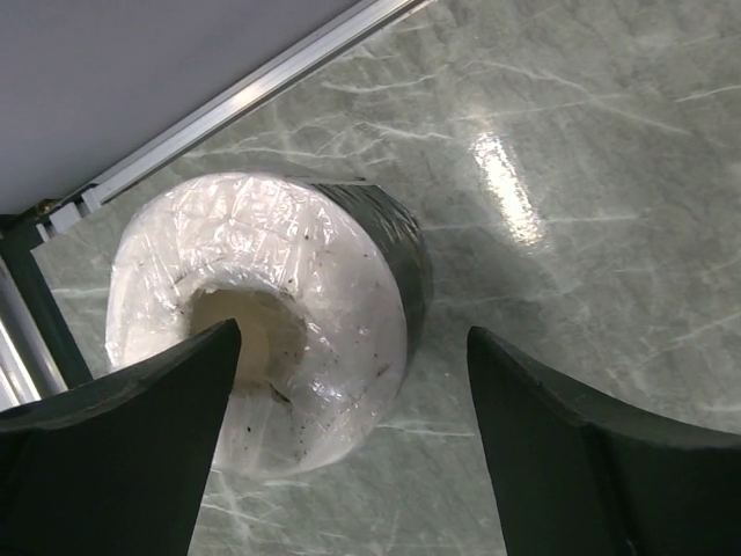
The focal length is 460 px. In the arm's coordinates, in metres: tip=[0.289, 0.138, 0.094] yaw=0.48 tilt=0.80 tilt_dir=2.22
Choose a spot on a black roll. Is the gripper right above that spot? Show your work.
Black roll: pixel (313, 291)
Where the gripper would land: (351, 334)
Error right in the picture ≈ -0.007 m
Error up in the picture ≈ 0.017 m
Picture right, in the arm's axes = (cos(yaw), sin(yaw)) = (cos(0.48), sin(0.48)) = (0.887, 0.462)
Picture up, in the arm's axes = (-sin(yaw), cos(yaw)) = (-0.462, 0.887)
Move = error right × picture right + error up × picture up = -0.007 × (0.887, 0.462) + 0.017 × (-0.462, 0.887) = (-0.014, 0.012) m
Target = tip + move = (0.289, 0.138) + (-0.014, 0.012) = (0.275, 0.150) m
Length of the move = √((-0.014)² + 0.012²) = 0.018 m
Lined up (within 0.02 m)? 0.018 < 0.02, so yes
